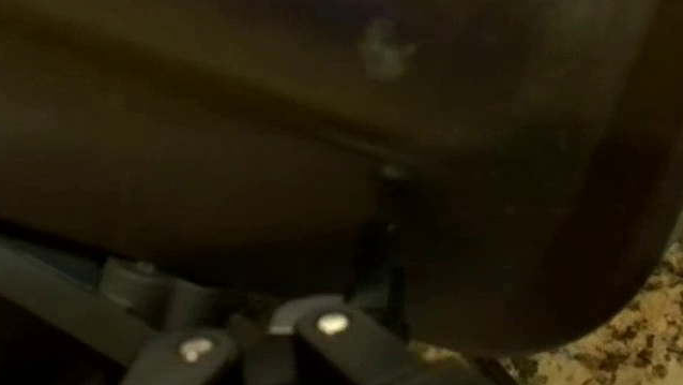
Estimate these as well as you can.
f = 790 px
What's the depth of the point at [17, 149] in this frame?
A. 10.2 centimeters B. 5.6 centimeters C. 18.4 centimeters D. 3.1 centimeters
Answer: C
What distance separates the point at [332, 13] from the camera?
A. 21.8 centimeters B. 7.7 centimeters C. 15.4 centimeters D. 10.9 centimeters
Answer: C
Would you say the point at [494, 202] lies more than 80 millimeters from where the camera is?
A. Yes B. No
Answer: A
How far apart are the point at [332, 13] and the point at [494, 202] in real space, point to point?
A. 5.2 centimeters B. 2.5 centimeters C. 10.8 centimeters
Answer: A
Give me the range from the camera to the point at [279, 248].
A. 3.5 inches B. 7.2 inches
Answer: B
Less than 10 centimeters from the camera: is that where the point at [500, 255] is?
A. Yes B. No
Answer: B
